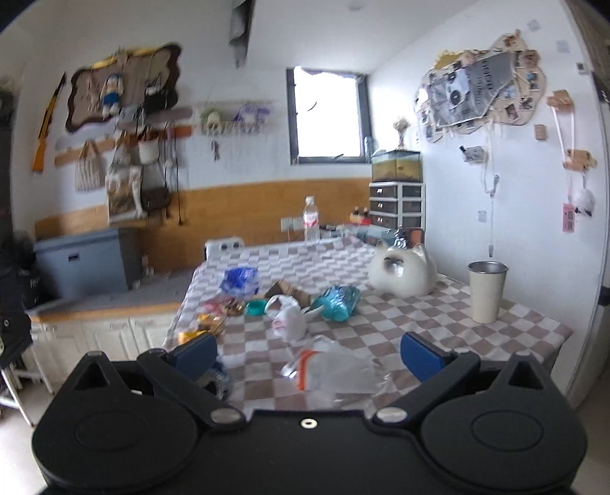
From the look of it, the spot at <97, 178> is 149 cm from the camera.
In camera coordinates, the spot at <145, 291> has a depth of 141 cm.
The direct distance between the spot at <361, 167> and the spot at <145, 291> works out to 170 cm.
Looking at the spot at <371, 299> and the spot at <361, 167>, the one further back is the spot at <361, 167>.
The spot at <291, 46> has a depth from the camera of 141 cm.
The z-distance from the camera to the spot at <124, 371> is 8 cm.
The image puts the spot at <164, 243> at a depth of 174 cm.
